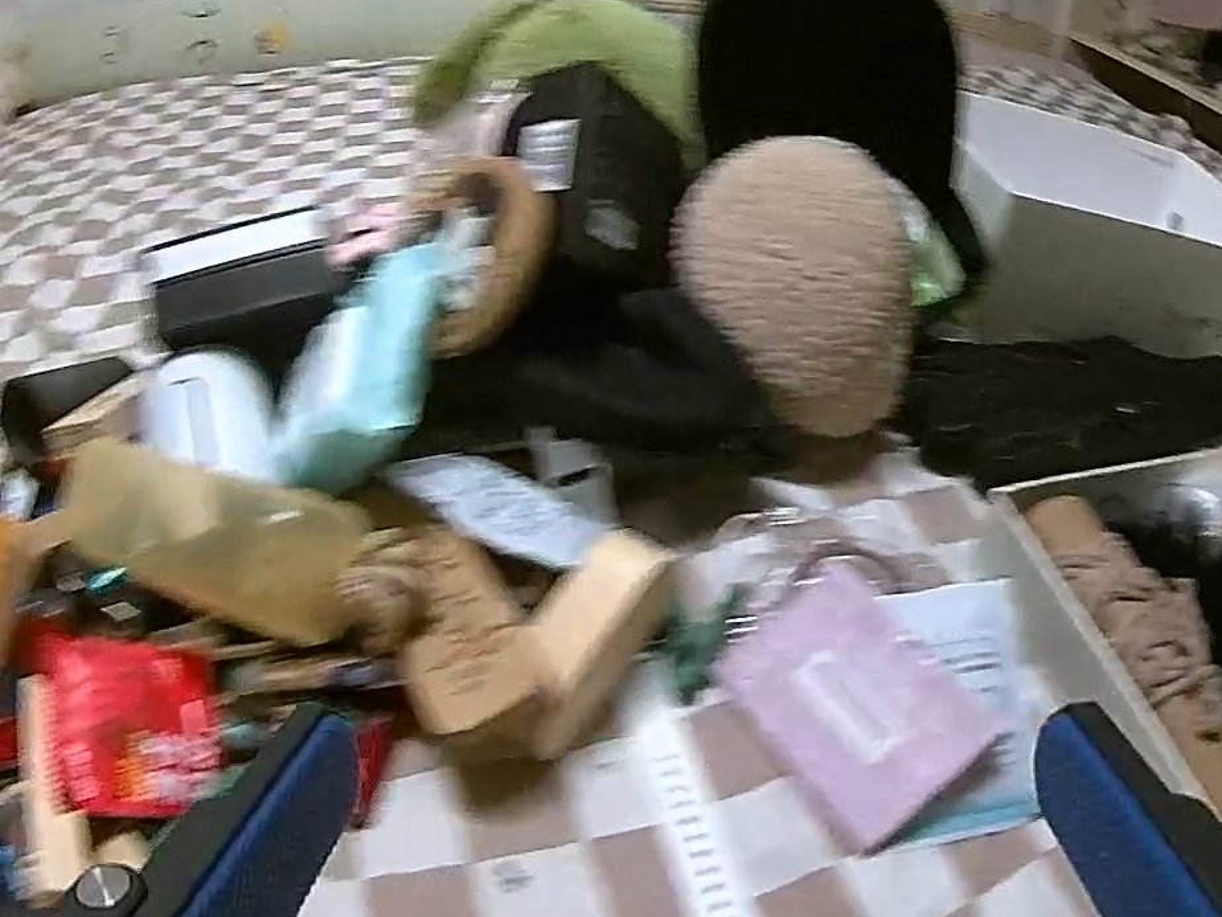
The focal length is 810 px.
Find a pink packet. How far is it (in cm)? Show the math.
Location: (856, 713)
Endpoints: (782, 765), (921, 644)
Size in the image = √((921 − 782)² + (765 − 644)²) = 184 px
Real size ≈ 6.6 cm
Depth = focal length × real size / size in the image = 810 × 6.6 / 184 = 29.1 cm
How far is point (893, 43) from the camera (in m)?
0.379
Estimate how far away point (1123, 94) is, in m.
1.288
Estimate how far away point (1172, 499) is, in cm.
37.5
